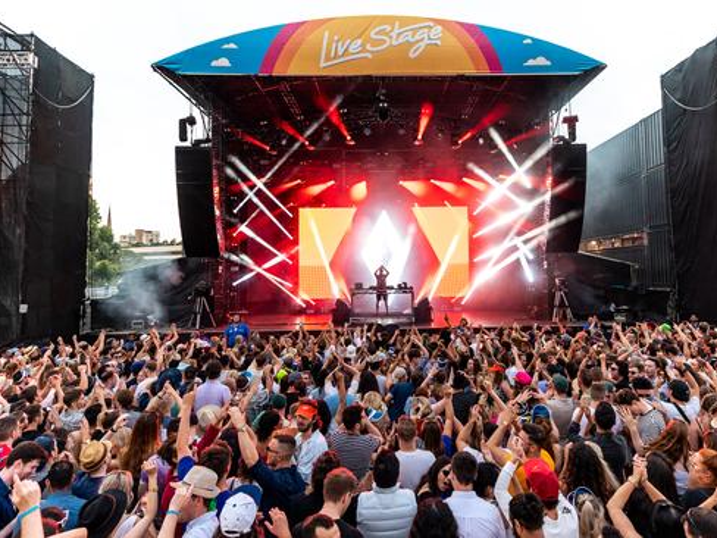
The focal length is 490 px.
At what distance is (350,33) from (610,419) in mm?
11633

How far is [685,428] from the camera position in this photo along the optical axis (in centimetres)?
300

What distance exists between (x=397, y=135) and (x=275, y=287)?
792cm

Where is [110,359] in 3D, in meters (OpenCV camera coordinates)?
(-3.75, 1.37, 7.55)

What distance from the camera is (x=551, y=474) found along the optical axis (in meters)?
2.27

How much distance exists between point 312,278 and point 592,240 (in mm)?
14816

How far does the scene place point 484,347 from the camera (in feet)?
24.7

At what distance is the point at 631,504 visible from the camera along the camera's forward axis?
2507 mm

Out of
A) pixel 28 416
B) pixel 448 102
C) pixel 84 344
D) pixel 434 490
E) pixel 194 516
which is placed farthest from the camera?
pixel 448 102

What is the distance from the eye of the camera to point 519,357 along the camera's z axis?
6.42 meters

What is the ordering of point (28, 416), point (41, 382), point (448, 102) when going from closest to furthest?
point (28, 416), point (41, 382), point (448, 102)

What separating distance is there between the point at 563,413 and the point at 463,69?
10243 mm

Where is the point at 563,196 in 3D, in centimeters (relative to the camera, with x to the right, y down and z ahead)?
(647, -229, 1505)

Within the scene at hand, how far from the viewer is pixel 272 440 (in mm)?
2882

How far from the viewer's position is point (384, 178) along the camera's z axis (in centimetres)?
1967

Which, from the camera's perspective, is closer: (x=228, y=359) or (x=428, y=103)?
(x=228, y=359)

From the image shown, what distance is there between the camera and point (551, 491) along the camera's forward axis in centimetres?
224

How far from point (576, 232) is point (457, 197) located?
19.0 ft

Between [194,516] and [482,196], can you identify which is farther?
[482,196]

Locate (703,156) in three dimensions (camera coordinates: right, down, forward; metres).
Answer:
(10.51, -3.43, 14.40)

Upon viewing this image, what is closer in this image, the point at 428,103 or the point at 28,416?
the point at 28,416

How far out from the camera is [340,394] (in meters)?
4.84

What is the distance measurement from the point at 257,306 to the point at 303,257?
9.20ft
